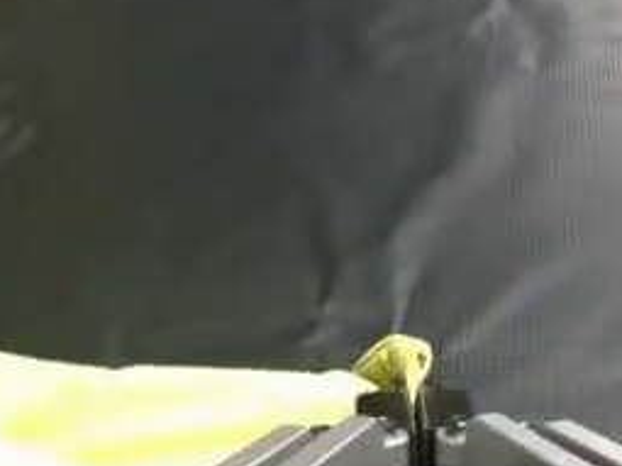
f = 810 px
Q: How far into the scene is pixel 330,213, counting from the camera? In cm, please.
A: I'd estimate 33.3cm.
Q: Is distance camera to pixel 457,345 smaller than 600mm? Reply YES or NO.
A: YES
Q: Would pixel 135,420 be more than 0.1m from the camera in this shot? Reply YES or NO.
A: YES
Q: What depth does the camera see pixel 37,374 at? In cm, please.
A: Maybe 27.7cm.
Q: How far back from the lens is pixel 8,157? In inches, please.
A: Approximately 15.9in.
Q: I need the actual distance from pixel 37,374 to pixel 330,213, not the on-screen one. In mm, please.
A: ~127mm
